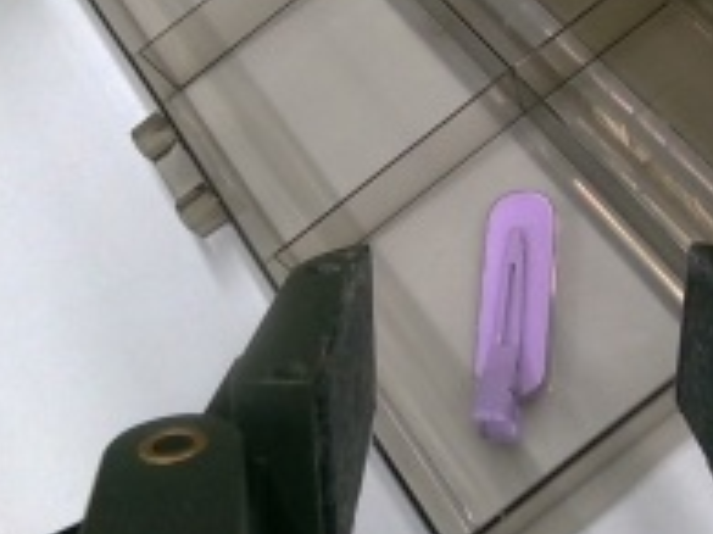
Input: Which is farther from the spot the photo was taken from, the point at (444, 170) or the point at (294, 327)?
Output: the point at (444, 170)
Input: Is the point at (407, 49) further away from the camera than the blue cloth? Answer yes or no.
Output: no blue cloth in view
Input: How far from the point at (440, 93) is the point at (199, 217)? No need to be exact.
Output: about 6 cm
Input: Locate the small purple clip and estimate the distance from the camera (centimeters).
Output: (510, 309), 16 cm
